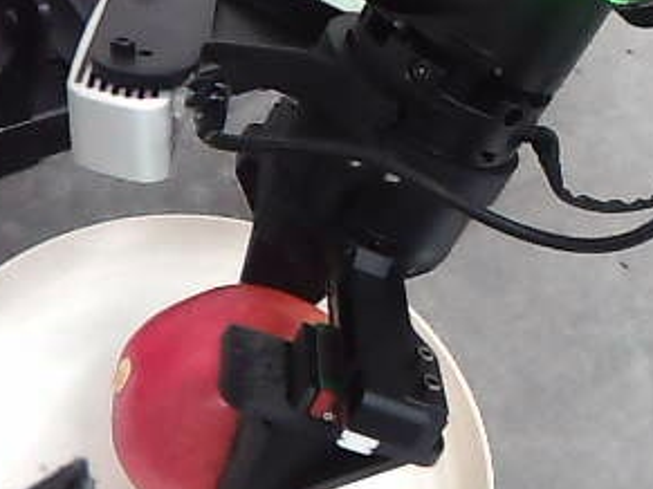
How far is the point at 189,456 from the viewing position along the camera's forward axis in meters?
0.308

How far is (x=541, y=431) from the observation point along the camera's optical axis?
426 mm

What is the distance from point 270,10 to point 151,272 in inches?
6.25

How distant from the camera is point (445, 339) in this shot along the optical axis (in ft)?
1.457

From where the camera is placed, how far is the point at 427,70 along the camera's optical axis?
0.257 metres

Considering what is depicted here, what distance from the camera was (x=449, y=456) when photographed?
0.386 m

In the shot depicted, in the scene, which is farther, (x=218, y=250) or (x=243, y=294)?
(x=218, y=250)

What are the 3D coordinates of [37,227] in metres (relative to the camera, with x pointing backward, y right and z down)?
(-0.427, -0.116, -0.007)

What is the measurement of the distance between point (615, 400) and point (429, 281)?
3.91 inches

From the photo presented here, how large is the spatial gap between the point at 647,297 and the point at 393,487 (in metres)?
0.187

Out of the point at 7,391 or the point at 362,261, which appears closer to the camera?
the point at 362,261

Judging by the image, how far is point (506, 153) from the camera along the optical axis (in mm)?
278

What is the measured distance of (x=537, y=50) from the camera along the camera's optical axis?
24.9cm

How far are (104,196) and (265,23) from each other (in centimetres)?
19.4

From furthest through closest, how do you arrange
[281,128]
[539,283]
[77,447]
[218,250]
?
[539,283] → [218,250] → [77,447] → [281,128]

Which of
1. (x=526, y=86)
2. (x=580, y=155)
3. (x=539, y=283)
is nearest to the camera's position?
(x=526, y=86)

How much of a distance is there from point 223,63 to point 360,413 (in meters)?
0.096

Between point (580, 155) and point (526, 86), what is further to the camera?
point (580, 155)

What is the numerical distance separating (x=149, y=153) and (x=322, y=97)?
4.7 cm

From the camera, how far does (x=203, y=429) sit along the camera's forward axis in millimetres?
306

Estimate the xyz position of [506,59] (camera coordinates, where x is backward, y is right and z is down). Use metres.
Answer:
(-0.251, 0.045, -0.046)

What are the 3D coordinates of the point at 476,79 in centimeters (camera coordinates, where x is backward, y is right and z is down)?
(-25.8, 3.8, -4.2)

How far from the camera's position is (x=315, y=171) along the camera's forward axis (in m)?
0.286
